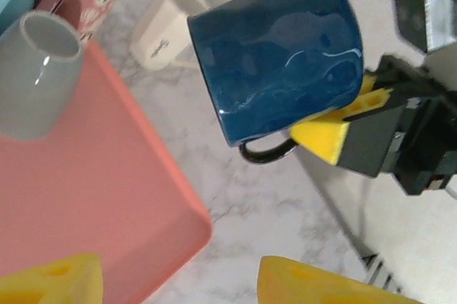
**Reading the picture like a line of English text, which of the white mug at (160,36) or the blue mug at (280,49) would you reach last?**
The blue mug.

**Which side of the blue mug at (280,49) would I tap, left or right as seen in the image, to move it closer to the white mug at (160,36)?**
Right.

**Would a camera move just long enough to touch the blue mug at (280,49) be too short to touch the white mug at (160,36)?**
Yes.

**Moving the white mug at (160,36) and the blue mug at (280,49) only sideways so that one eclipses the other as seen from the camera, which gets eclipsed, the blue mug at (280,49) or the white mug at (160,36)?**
The white mug.

